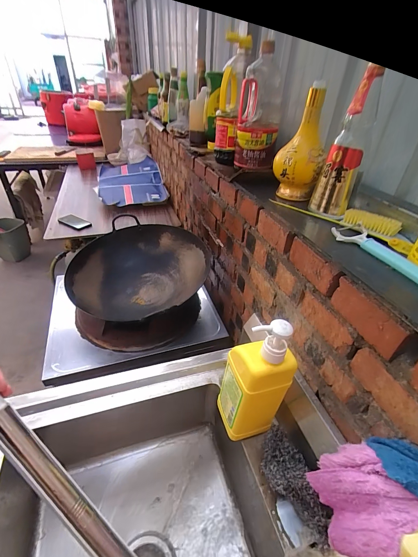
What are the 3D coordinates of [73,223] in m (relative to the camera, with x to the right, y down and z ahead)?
(-0.631, -0.256, 1.235)

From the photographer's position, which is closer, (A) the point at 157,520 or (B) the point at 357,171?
(B) the point at 357,171

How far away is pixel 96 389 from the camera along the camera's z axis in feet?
1.847

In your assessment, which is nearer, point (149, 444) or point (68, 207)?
point (149, 444)

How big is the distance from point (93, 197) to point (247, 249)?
3.854 feet

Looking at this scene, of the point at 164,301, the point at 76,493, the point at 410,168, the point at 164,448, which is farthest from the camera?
the point at 164,301

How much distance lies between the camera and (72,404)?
53.9 cm

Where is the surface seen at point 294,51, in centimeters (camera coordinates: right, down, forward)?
(21.8, -57.6, 67.4)

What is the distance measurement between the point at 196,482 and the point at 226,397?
29.5 cm

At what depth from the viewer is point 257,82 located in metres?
0.652

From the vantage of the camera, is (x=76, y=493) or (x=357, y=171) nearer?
(x=76, y=493)

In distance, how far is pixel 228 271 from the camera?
0.800m

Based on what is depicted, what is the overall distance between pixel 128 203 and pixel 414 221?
1240 millimetres

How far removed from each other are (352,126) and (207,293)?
665mm

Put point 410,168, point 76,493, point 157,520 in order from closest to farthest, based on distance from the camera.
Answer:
point 76,493, point 410,168, point 157,520

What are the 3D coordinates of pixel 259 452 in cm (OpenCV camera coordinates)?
(9.3, 32.4, 49.5)

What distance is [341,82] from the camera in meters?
0.551

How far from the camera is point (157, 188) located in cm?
154.2

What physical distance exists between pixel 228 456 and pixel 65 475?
0.478m

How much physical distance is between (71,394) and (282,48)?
978 mm

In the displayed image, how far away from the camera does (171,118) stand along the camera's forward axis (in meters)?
1.368

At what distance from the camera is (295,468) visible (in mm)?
425

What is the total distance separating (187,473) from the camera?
0.633 m
